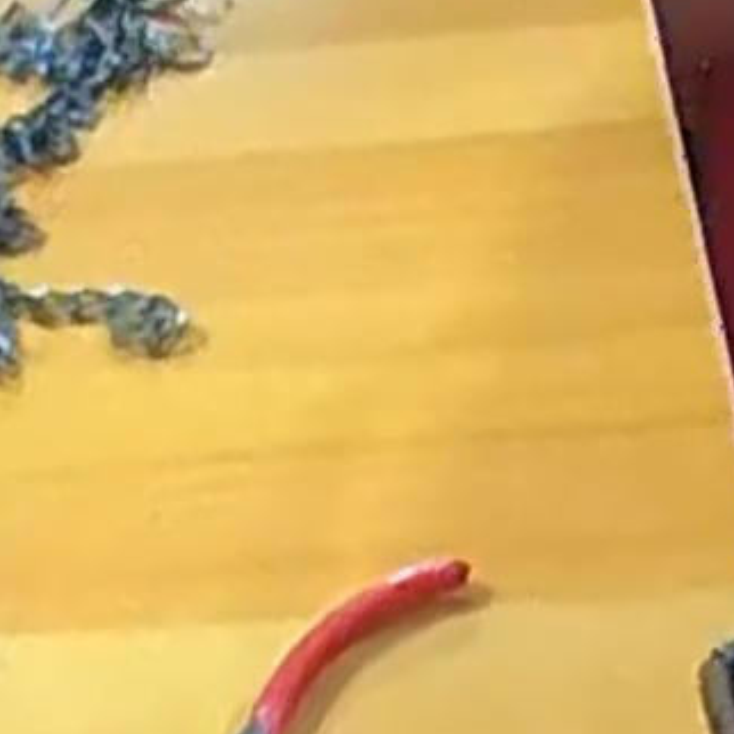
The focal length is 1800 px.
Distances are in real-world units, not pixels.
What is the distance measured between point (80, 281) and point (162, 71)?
0.089 metres

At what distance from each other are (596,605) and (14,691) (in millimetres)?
132

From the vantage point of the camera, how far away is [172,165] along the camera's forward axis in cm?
51.9

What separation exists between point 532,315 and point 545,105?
0.075 m

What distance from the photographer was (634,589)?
0.413 m

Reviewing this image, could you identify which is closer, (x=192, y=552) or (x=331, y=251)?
(x=192, y=552)

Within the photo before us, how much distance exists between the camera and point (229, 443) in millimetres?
450

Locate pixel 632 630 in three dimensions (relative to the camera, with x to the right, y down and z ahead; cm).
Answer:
(5.9, 5.9, 40.6)

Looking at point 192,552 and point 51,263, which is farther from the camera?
point 51,263

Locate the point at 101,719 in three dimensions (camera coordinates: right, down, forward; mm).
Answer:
(-58, 77, 401)

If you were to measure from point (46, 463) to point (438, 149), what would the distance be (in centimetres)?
14.5

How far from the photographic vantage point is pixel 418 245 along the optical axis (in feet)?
1.604

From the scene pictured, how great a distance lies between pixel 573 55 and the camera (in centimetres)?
52.1

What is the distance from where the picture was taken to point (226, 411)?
1.497 feet

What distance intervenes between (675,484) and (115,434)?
0.140m

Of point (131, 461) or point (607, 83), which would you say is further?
point (607, 83)

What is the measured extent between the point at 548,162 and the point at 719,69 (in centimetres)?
33.3

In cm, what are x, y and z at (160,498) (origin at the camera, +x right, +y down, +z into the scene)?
(-5.0, 3.2, 44.2)

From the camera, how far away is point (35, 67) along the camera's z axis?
0.551 m

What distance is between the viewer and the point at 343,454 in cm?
44.5

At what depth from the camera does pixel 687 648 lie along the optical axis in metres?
0.400
